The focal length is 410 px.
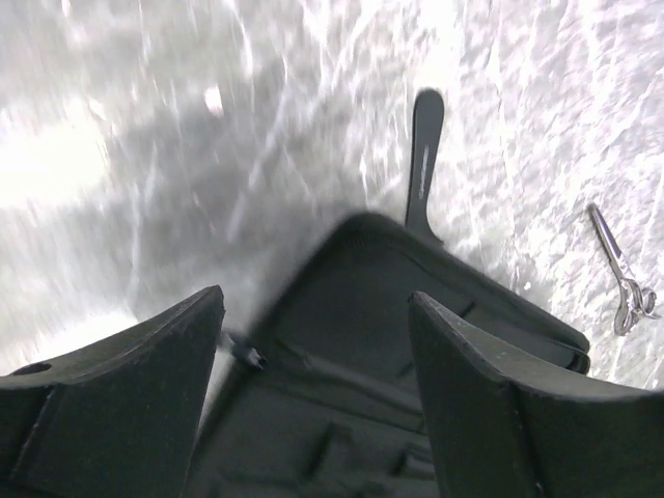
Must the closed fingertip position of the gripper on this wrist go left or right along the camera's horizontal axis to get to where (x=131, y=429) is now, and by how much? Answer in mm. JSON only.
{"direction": "left", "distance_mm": 36}

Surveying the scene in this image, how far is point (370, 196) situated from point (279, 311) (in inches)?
3.35

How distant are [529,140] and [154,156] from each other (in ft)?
0.794

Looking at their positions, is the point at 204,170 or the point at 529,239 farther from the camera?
the point at 529,239

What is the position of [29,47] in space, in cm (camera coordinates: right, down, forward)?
(-12.2, -8.3, 16.3)

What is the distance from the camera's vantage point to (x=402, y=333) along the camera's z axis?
249 millimetres

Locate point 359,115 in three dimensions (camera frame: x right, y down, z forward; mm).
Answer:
(16, -76, 227)

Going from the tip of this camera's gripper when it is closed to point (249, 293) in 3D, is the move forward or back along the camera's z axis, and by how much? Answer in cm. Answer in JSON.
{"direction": "forward", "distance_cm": 7.3}

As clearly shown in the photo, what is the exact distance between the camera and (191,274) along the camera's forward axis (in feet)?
0.682

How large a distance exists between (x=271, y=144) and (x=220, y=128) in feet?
0.087

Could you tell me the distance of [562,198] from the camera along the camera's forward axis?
0.307 m

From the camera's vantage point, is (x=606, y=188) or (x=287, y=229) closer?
(x=287, y=229)

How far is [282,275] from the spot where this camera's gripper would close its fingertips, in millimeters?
82

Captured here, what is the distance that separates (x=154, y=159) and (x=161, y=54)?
0.047 m

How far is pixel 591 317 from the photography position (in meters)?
0.353

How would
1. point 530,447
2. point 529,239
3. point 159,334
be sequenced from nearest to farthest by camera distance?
point 530,447 < point 159,334 < point 529,239

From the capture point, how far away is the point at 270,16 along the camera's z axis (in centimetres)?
19.7

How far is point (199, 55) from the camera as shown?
0.188 metres

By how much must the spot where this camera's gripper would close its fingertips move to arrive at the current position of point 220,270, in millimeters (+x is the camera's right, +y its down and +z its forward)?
(-52, -8, 64)

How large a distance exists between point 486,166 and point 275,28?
6.24 inches

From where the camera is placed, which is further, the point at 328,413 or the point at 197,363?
the point at 328,413

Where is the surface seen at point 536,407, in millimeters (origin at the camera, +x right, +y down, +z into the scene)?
(30, 23, 59)

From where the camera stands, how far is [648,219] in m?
0.357

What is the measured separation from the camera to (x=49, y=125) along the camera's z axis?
6.73 inches

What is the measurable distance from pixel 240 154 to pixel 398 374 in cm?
16.8

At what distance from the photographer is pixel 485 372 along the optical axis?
0.259 ft

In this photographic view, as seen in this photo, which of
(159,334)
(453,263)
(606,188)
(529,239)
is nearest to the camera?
(159,334)
